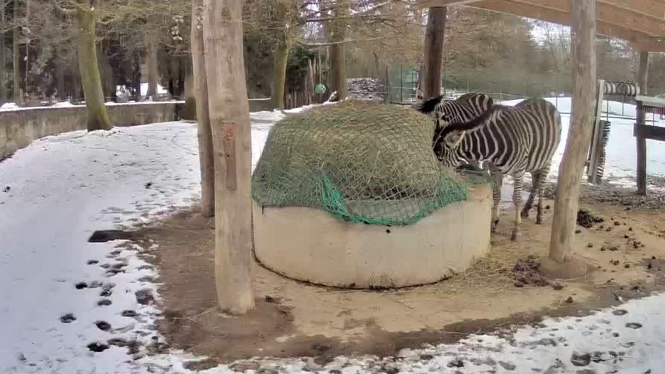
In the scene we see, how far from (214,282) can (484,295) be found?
8.10 ft

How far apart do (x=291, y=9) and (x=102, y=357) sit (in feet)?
50.3

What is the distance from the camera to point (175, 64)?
2878cm

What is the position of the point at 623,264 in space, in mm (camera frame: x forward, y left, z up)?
(6822, -3044, -807)

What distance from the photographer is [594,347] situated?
4667 mm

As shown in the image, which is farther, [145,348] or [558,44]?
[558,44]

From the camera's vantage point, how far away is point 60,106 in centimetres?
1739

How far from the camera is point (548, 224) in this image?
8.52 meters

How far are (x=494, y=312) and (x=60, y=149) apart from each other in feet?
34.5

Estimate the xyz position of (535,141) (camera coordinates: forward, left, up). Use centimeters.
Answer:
(815, -254, 58)

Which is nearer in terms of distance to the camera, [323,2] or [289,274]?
[289,274]

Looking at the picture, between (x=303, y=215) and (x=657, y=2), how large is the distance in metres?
5.36

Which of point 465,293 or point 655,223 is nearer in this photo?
point 465,293

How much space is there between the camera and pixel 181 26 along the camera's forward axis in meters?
18.5

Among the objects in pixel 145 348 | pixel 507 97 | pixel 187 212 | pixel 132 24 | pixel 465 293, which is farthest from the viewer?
pixel 132 24

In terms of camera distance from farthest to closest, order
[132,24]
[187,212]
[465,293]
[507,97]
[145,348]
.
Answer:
[132,24]
[507,97]
[187,212]
[465,293]
[145,348]

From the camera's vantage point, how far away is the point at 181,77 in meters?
29.8

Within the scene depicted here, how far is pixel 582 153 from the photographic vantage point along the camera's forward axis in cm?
625

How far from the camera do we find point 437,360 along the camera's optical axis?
4.45m

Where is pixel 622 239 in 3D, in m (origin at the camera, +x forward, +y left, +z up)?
(7.78, -3.46, -0.63)

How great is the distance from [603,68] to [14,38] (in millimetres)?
20475

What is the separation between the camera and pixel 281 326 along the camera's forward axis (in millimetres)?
5061

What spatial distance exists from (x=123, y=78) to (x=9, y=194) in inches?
888
